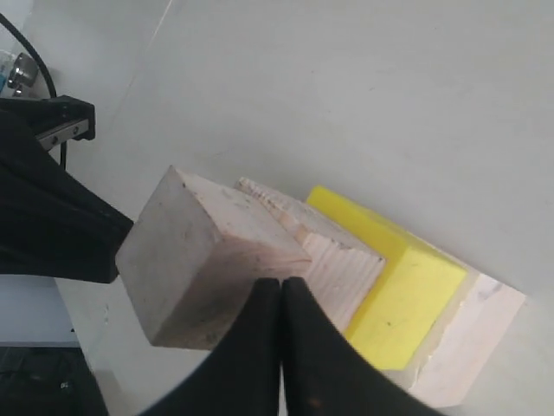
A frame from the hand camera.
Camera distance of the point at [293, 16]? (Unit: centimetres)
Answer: 50.4 cm.
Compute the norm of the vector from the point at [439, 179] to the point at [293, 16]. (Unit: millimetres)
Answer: 290 mm.
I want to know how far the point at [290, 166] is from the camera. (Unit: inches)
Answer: 16.9 in.
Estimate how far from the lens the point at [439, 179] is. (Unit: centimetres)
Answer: 31.6 cm.
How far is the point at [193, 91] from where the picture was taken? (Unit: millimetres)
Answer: 616 mm.
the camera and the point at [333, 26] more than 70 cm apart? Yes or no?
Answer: No.
